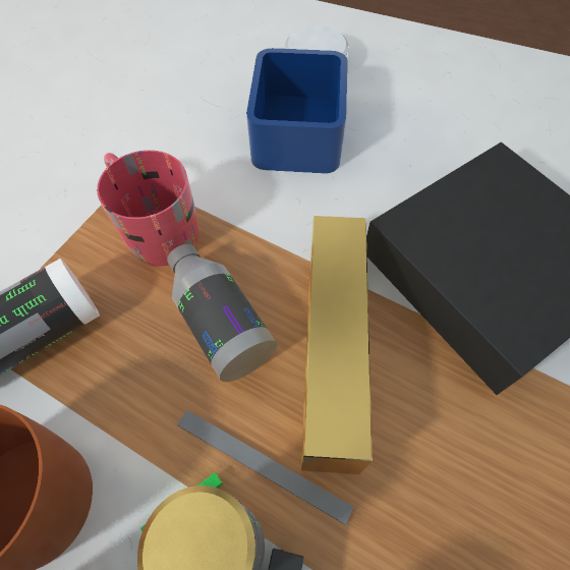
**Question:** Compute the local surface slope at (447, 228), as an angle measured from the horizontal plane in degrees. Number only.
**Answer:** 0

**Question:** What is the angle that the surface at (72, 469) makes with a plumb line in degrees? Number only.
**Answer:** 3

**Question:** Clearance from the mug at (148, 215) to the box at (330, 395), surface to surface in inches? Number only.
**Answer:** 5

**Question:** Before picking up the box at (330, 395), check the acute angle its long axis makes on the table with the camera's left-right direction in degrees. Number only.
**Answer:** 86

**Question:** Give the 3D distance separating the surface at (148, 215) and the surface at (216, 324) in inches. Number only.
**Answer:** 7

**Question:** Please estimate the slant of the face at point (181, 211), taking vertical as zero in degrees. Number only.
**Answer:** 1

